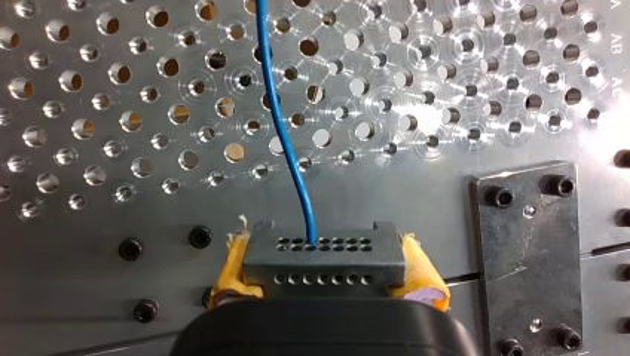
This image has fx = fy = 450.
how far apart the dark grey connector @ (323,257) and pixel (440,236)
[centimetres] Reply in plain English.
The Euclidean distance from the dark grey connector @ (323,257) to pixel (440,236) measures 11.9 centimetres.
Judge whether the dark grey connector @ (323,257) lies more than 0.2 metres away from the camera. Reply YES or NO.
NO
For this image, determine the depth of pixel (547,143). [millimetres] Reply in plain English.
Relative to the camera, pixel (547,143) sits at a depth of 214 millimetres.
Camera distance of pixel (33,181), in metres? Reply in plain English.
The z-distance from the camera to pixel (33,181) is 0.191 metres.
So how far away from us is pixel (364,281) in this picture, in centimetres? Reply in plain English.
Pixel (364,281) appears at a camera distance of 11.3 centimetres.
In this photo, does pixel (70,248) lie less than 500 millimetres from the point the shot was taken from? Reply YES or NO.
YES
